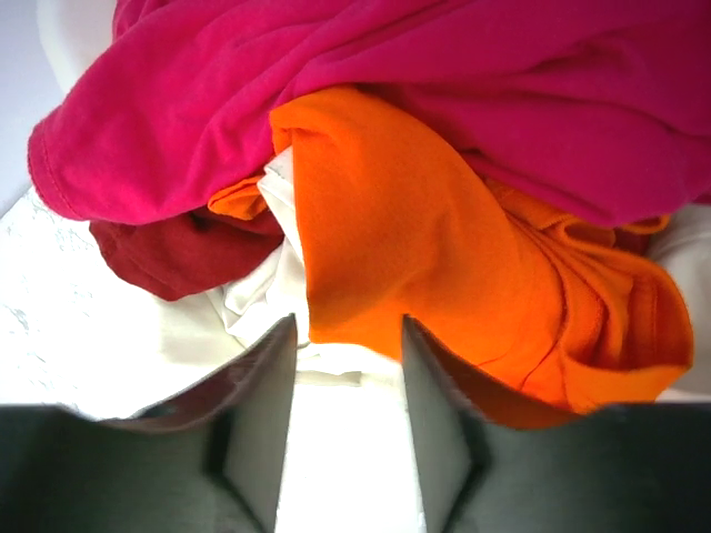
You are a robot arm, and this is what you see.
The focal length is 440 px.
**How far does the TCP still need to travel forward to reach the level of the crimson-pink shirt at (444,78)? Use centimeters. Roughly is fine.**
roughly 6cm

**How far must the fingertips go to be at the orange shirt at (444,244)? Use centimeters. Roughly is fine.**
roughly 4cm

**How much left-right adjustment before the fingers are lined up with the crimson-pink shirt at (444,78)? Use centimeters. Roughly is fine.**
right: 3cm

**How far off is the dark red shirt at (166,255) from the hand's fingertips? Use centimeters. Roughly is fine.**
roughly 9cm

